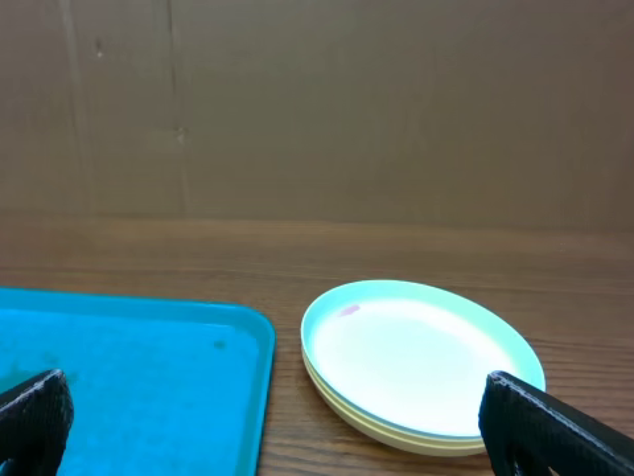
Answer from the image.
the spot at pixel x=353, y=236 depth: 59.5 centimetres
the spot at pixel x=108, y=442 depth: 27.5 centimetres
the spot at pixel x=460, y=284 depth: 49.3 centimetres
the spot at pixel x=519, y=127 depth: 58.4 centimetres
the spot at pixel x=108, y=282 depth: 45.5 centimetres
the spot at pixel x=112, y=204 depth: 62.0 centimetres
